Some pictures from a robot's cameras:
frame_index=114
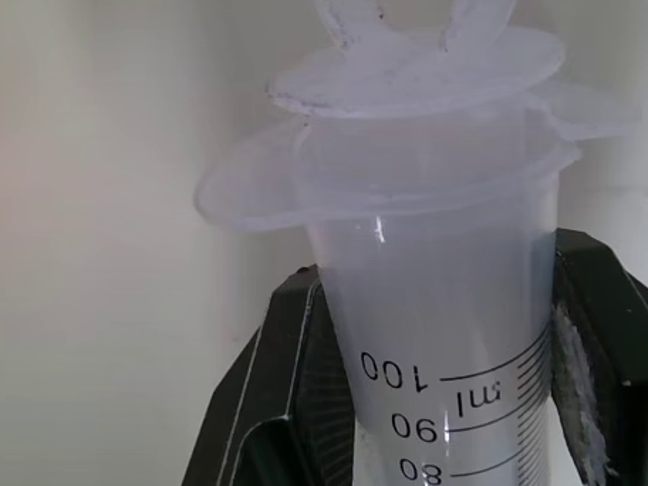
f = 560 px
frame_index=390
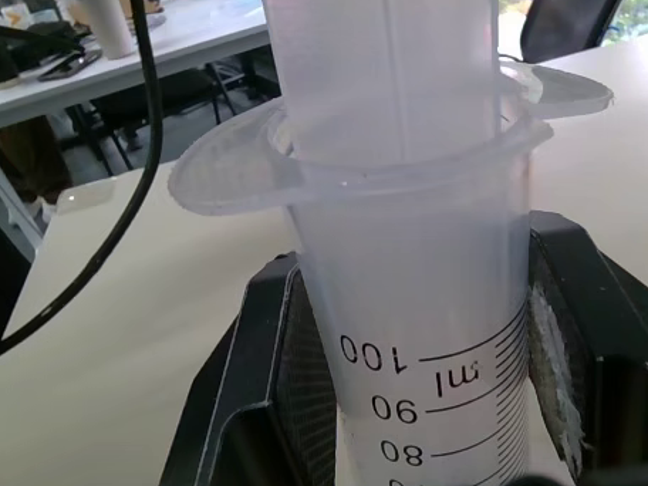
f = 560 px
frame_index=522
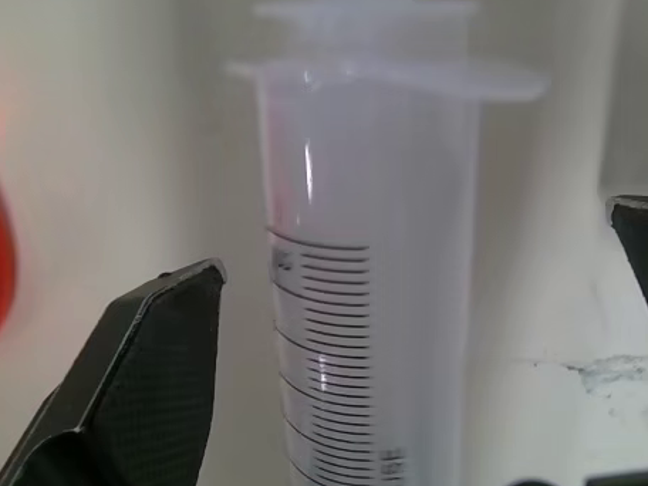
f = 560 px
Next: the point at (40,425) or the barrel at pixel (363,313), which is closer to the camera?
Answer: the point at (40,425)
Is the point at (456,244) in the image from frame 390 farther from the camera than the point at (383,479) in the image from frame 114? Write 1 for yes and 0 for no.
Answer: 0
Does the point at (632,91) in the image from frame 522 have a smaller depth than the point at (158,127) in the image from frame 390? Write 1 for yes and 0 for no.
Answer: 1
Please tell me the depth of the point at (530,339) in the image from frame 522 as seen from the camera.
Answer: ~11.7 centimeters
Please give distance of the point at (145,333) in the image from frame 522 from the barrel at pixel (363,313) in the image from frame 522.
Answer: ~3.2 centimeters
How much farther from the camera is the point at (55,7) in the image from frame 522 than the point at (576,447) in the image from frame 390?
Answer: 5.0 centimeters
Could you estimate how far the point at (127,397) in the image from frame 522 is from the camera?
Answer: ~6.9 centimeters
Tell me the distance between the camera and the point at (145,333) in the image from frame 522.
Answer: ~7.6 centimeters
